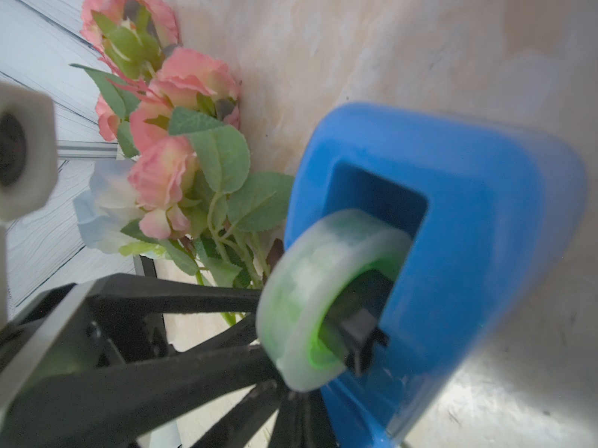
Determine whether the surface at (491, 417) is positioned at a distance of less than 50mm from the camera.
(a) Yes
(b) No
b
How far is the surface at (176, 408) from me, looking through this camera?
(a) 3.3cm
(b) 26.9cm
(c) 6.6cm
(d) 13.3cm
c
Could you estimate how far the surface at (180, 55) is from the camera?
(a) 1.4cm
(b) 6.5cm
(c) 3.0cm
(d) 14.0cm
d
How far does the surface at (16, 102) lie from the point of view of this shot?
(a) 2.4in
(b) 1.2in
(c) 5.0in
a
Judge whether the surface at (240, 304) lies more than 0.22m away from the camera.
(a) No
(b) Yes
a
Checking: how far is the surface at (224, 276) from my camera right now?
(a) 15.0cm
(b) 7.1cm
a
